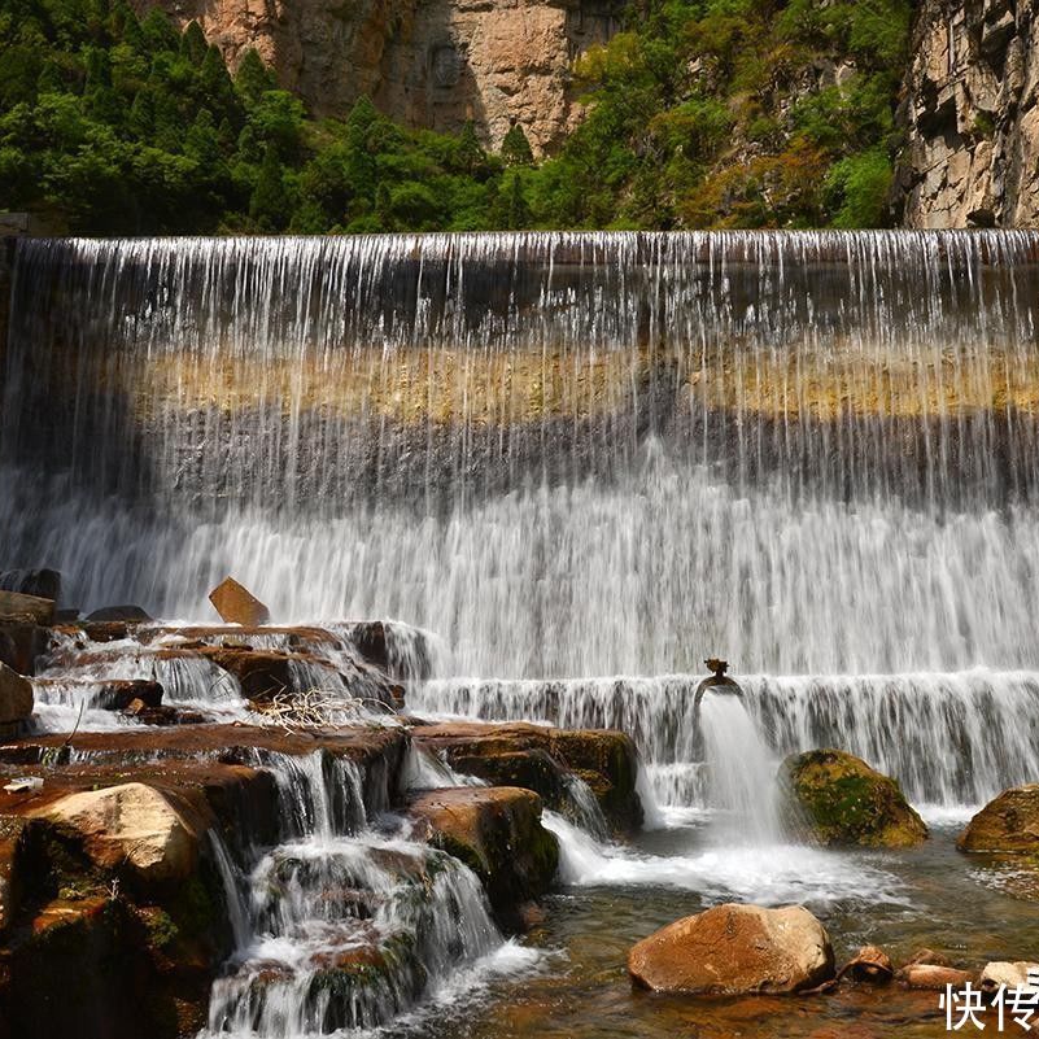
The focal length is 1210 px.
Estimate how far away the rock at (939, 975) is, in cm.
537.1
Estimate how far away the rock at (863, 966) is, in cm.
551.2
